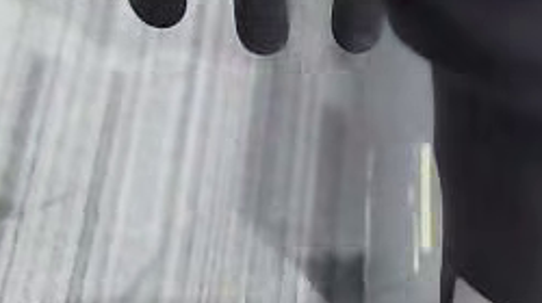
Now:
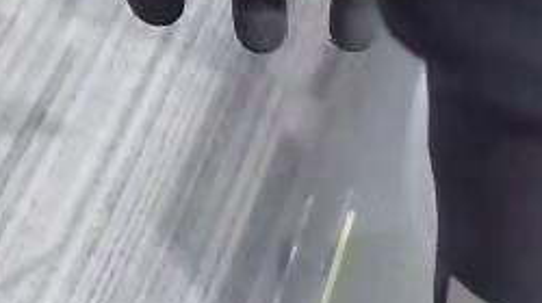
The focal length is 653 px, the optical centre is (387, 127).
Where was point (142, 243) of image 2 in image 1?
[230, 230]
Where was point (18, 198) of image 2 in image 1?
[112, 217]
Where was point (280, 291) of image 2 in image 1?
[367, 239]
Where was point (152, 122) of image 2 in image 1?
[209, 121]
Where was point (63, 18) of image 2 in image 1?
[102, 46]
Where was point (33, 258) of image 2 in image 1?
[142, 266]
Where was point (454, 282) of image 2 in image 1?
on the gripper
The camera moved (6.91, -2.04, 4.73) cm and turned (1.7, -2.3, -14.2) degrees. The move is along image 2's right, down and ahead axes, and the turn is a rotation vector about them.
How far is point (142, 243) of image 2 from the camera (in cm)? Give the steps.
In image 1: (230, 230)
Lens distortion: small
With the camera's turn undone = (230, 230) rotated by (-1.7, 2.3, 14.2) degrees = (234, 210)
Parallax in x = 234 − 142 = 92 px
Pixels from centre = 234 − 387 = -153 px
Depth = (focal length × move right − pixels from centre × move ahead) / parallax = (653 × 6.91 − (-153) × 4.73) / 92 = (4512.23 − (-723.69)) / 92 = 5235.92 / 92 = 56.9 cm
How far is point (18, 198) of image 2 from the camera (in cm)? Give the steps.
In image 1: (112, 217)
Lens distortion: small
With the camera's turn undone = (112, 217) rotated by (-1.7, 2.3, 14.2) degrees = (126, 169)
Parallax in x = 126 − 18 = 108 px
Pixels from centre = 126 − 387 = -261 px
Depth = (focal length × move right − pixels from centre × move ahead) / parallax = (653 × 6.91 − (-261) × 4.73) / 108 = (4512.23 − (-1234.53)) / 108 = 5746.76 / 108 = 53.2 cm
